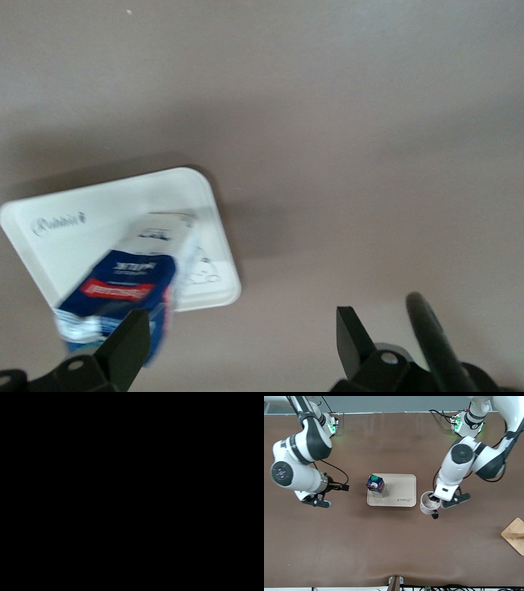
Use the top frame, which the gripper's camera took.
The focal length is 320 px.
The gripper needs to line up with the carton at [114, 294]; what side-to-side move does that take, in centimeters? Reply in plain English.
It comes to 11.4cm left.

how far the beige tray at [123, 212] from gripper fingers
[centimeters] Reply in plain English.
Something like 32.0cm.

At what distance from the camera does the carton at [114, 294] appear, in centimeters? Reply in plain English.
26.6cm.

